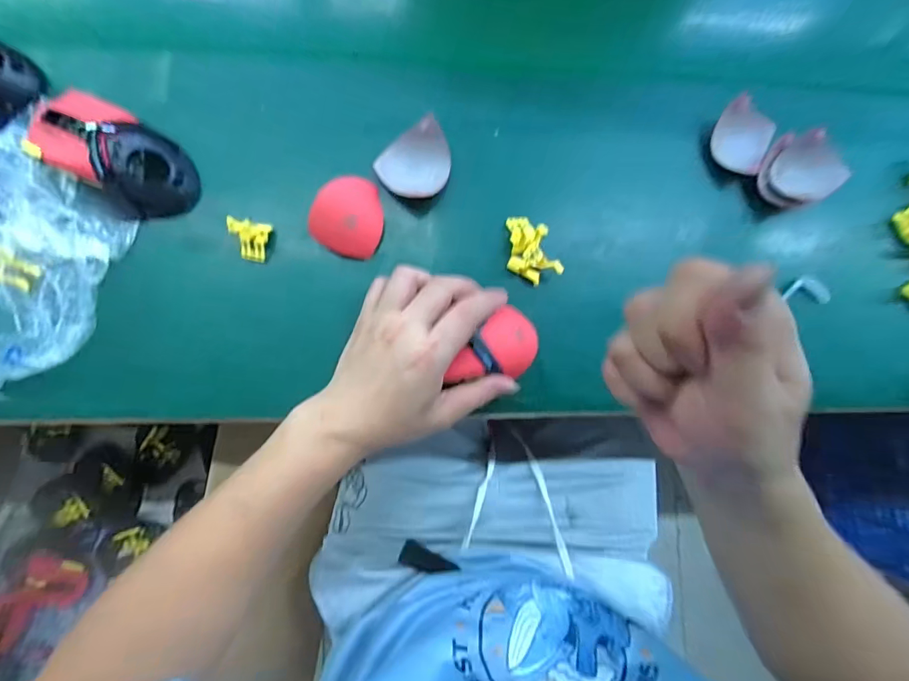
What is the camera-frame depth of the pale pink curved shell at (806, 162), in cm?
38.2
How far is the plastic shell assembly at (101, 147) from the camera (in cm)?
31.8
